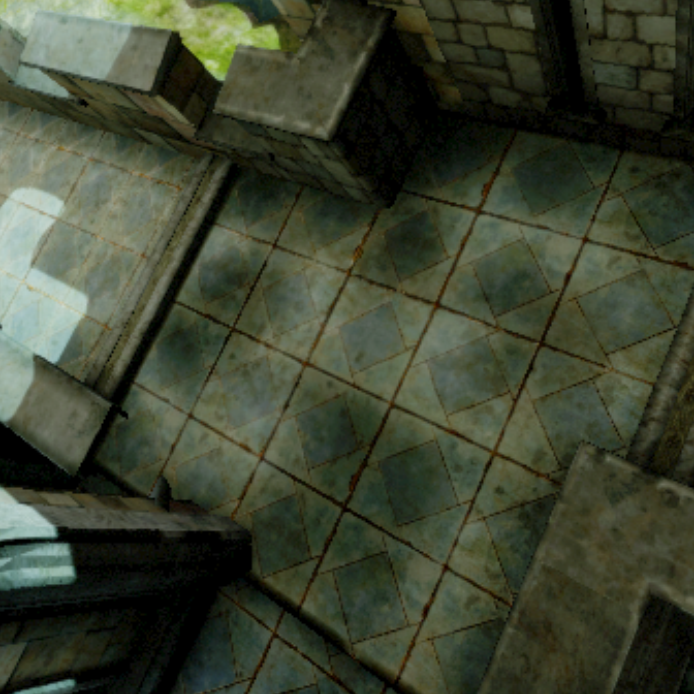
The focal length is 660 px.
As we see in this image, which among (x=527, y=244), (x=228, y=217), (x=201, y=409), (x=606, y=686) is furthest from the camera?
(x=228, y=217)

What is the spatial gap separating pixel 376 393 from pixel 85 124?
6325mm

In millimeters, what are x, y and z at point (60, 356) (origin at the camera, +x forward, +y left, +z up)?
(8259, 3614, -85)

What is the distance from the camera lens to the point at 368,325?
640 cm

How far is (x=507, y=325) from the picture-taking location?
5.86 metres

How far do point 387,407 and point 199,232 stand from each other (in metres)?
3.10

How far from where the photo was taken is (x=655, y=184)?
222 inches

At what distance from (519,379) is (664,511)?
5.07ft

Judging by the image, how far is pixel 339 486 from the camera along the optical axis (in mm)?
6127

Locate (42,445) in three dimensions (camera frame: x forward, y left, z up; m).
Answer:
(7.22, 3.32, -1.03)

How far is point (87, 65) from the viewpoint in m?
6.69

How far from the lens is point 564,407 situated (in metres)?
5.52

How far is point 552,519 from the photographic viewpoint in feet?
15.8

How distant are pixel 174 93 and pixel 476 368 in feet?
13.3

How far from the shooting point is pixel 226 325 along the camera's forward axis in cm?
707

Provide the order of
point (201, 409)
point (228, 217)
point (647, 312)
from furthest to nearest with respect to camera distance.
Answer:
point (228, 217) → point (201, 409) → point (647, 312)

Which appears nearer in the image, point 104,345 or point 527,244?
point 527,244

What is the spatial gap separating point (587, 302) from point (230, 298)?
11.9 feet

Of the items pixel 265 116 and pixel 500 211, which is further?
pixel 500 211

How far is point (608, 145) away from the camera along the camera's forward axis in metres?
5.88

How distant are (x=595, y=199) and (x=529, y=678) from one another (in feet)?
12.5

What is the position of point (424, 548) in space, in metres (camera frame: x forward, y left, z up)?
(5.70, -0.63, -1.63)
